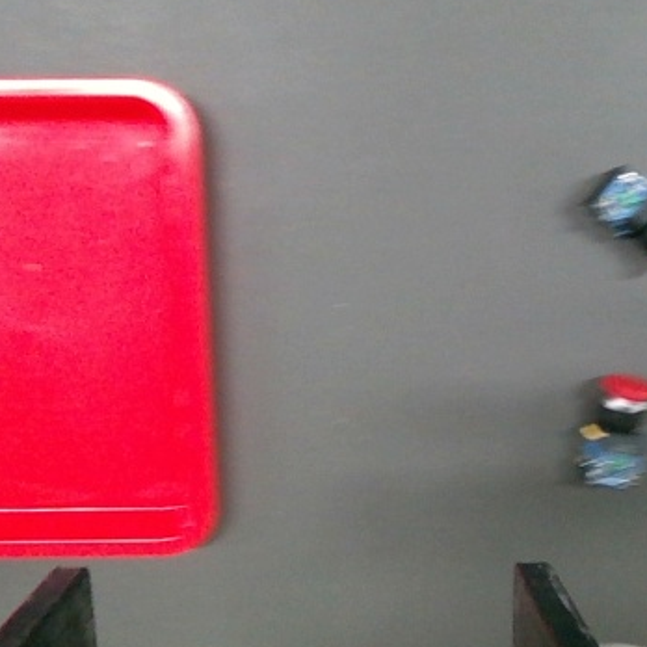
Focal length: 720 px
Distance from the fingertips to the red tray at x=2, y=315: 43.2 centimetres.
